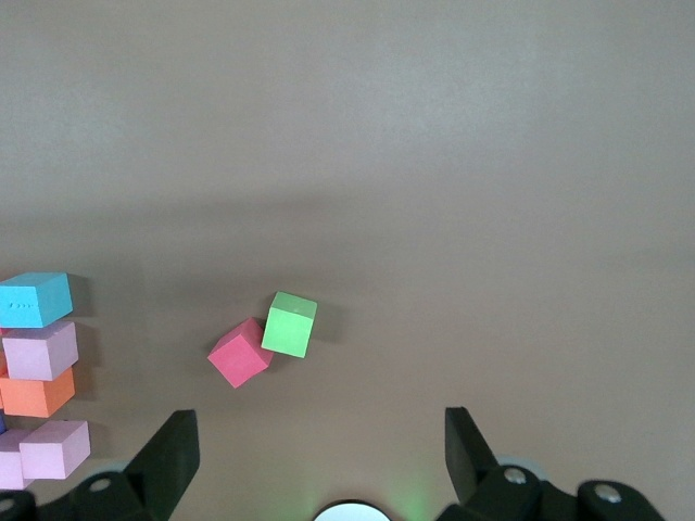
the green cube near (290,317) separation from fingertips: 387 mm.
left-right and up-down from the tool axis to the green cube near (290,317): Left: 63 mm, then down: 56 mm.
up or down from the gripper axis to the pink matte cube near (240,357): Down.
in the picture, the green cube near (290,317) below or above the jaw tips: Above.
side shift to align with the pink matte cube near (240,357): Left: 132 mm.
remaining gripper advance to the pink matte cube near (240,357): 389 mm.
